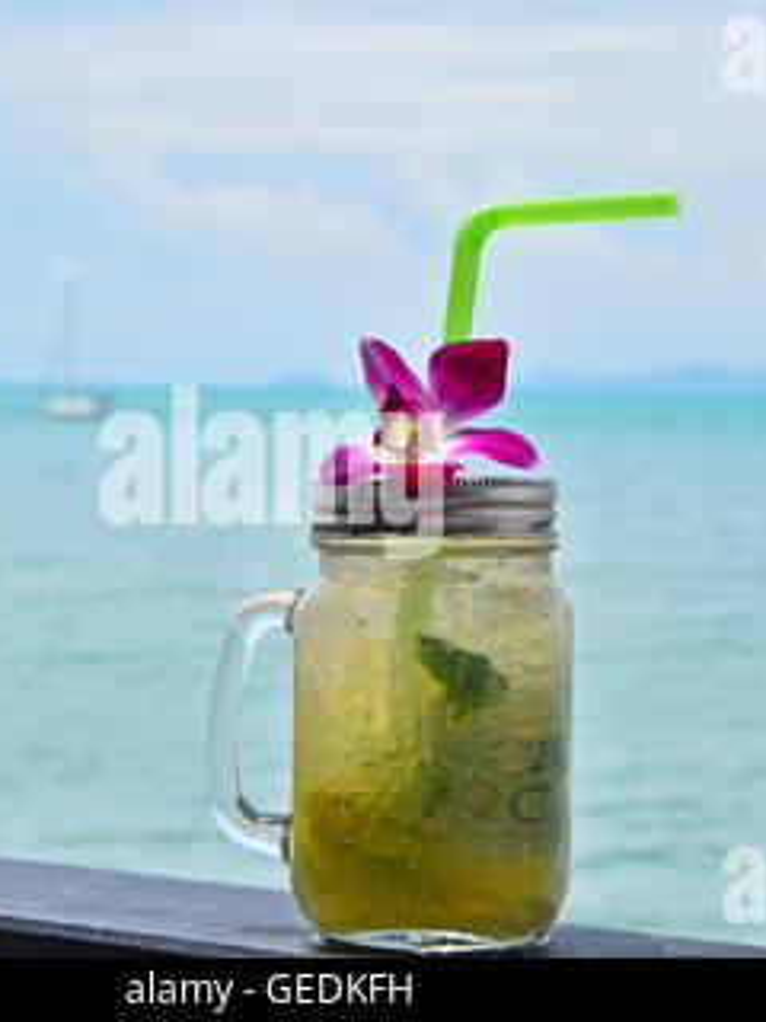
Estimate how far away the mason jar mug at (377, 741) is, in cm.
81.9
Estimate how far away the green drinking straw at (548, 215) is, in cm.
84.8
